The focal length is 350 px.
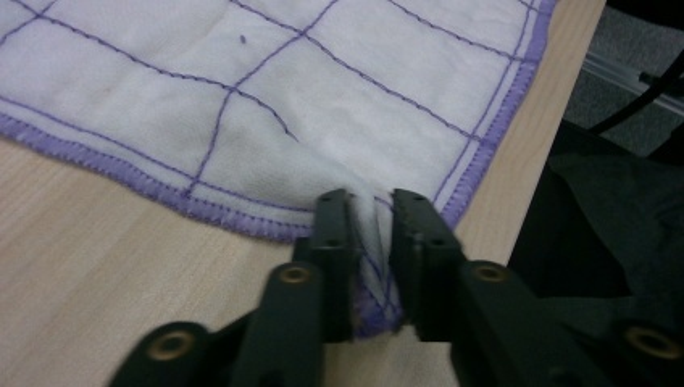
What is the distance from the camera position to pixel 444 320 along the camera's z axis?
73 mm

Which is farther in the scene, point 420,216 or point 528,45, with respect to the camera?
point 528,45

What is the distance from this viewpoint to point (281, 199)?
0.11 metres

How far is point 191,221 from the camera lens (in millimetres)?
110

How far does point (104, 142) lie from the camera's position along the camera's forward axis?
11.7cm

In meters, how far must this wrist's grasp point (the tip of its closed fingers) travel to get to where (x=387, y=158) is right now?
0.03

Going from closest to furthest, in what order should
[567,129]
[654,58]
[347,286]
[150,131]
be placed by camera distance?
1. [347,286]
2. [150,131]
3. [567,129]
4. [654,58]

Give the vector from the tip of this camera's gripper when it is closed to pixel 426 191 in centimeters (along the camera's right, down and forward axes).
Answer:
(1.9, -0.8, 0.6)

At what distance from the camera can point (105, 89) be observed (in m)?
0.12

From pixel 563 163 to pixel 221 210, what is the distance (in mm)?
262

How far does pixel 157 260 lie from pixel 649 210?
30.6 cm

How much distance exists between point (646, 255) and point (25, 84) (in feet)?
1.10

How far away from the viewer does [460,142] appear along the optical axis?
13.4 centimetres

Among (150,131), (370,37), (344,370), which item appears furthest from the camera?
(370,37)

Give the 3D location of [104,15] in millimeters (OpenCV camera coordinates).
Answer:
(-95, -71, 139)

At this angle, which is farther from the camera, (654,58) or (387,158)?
(654,58)

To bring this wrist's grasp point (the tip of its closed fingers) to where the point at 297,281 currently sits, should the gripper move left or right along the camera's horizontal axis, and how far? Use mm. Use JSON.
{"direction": "left", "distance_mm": 18}

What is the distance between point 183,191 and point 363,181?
5.9 cm

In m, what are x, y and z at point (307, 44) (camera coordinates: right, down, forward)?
(-0.014, -0.062, 0.144)

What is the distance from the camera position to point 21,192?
0.351ft

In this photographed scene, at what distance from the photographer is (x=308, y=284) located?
6.4 centimetres

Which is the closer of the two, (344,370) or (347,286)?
(347,286)

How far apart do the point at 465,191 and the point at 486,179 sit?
0.01m

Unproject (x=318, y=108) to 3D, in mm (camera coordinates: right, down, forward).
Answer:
(-9, -32, 134)

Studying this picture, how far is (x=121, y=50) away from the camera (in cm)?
13.3

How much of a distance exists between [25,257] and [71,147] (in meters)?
0.04

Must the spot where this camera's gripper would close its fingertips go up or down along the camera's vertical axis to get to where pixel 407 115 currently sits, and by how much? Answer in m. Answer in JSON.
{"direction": "up", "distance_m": 0.038}
